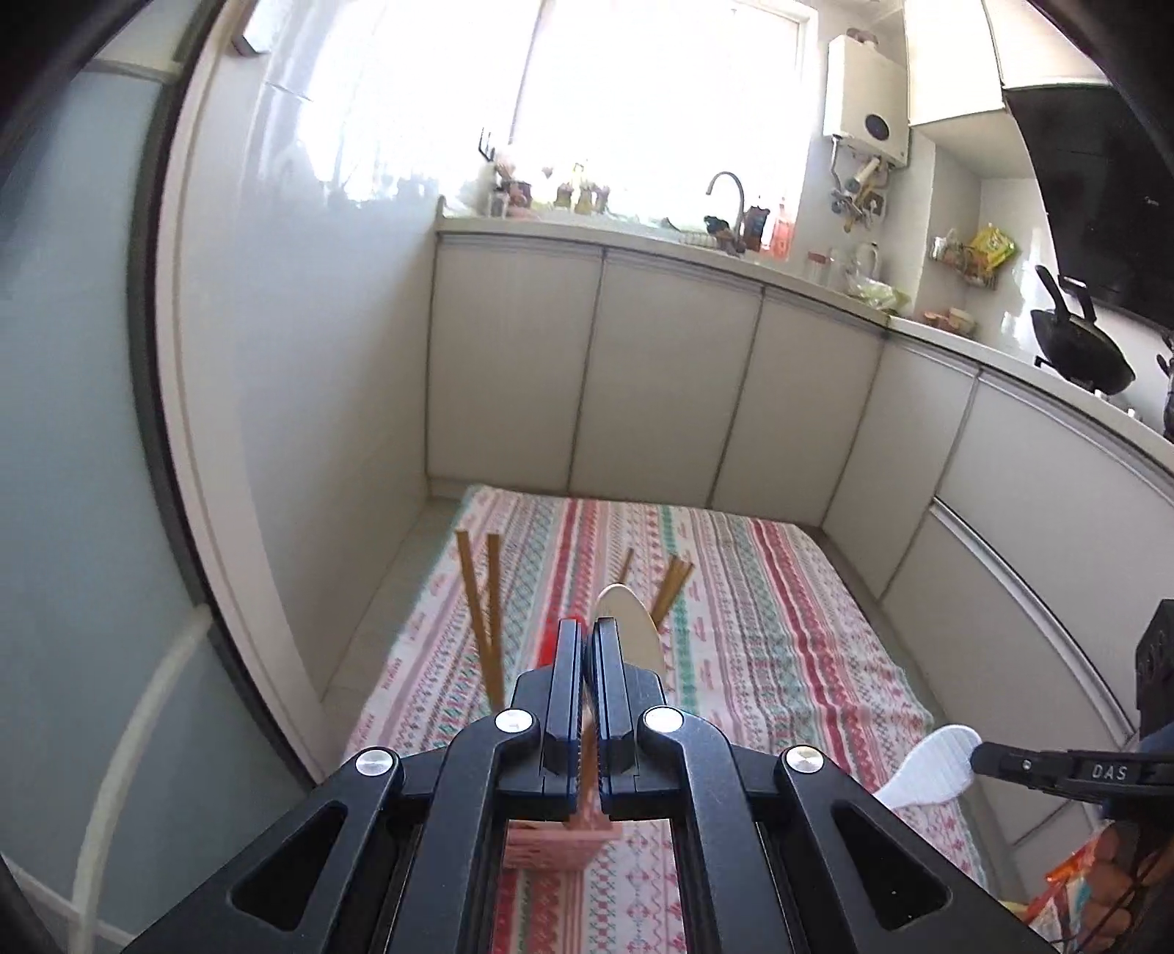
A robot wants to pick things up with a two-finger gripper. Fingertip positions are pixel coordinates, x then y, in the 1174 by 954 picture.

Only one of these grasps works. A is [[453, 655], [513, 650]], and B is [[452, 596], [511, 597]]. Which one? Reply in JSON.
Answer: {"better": "B", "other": "misses"}

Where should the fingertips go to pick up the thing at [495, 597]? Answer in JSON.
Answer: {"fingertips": [[452, 605], [522, 589]]}

